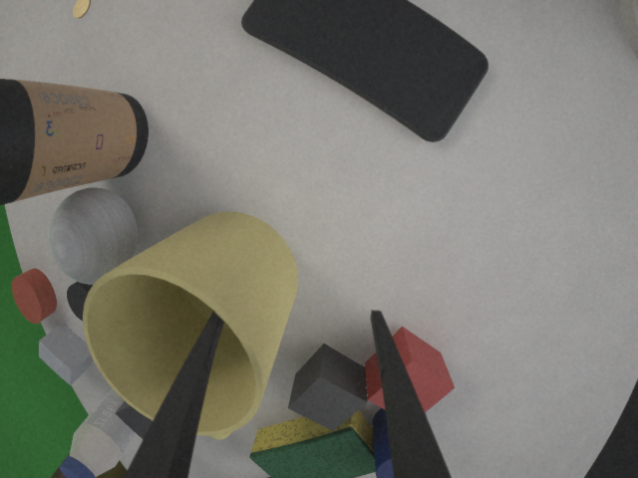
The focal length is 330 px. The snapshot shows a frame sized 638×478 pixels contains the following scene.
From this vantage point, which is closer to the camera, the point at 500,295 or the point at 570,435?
the point at 500,295

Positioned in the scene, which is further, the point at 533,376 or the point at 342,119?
the point at 533,376

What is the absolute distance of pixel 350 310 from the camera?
223mm

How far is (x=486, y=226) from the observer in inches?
7.83

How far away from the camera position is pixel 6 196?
0.327 ft

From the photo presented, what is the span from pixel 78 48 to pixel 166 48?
9.4 centimetres

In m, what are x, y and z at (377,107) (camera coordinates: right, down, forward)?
(0.035, -0.079, 0.181)

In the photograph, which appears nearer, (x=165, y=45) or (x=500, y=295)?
(x=165, y=45)

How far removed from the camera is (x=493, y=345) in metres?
0.223

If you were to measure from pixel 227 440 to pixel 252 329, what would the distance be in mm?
238

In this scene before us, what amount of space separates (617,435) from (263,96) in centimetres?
277.4

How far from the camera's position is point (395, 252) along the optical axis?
0.209m

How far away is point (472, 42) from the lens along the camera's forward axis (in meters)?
0.166

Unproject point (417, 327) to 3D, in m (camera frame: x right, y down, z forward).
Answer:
(0.071, 0.064, 0.223)

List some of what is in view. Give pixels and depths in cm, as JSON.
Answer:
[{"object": "cube", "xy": [419, 368], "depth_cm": 18.5}, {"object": "phone", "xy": [378, 55], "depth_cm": 16.8}, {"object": "bottle", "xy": [65, 136], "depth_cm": 12.2}, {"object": "mug", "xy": [169, 319], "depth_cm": 19.8}, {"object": "ball", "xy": [92, 234], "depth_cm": 16.2}, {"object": "sponge", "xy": [315, 449], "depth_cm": 22.1}]

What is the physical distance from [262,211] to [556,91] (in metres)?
0.222

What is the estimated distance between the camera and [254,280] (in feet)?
0.476

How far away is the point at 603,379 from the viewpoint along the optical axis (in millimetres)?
229
